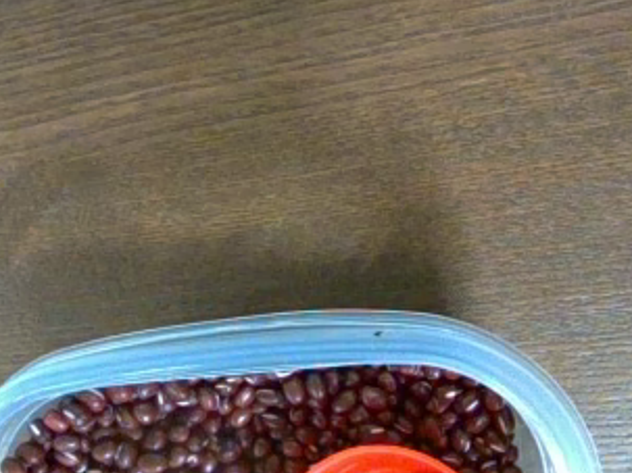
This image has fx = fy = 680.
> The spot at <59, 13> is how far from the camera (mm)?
239mm
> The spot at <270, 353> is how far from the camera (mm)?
158mm
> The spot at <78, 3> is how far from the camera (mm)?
238mm
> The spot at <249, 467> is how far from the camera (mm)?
192mm
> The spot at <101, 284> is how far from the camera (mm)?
241mm
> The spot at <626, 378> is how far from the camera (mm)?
211mm
